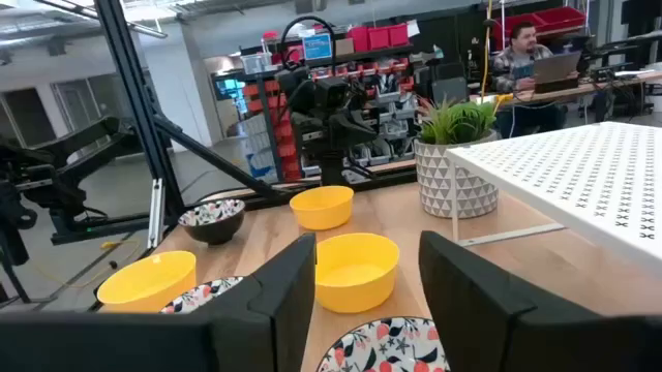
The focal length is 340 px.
<question>What would it take, sideways and vertically, for the arm to point at the patterned bowl at pixel (391, 345), in mm?</question>
<answer>35 mm to the right and 155 mm down, roughly.</answer>
<question>The patterned bowl at pixel (391, 345) is how far from the camera, in mm?</question>
<answer>267 mm, roughly.</answer>
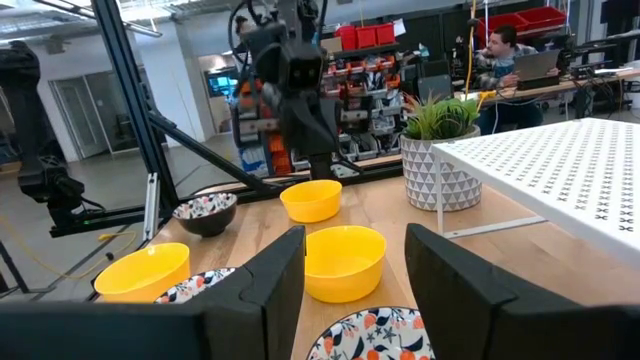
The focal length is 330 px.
<question>What would it take, sideways and vertically, for the arm to point at the patterned bowl at pixel (381, 333), in mm?</question>
<answer>38 mm to the right and 155 mm down, roughly.</answer>
<question>The yellow mini bowl at pixel (345, 248) is how far from the camera, in mm?</question>
<answer>445 mm, roughly.</answer>
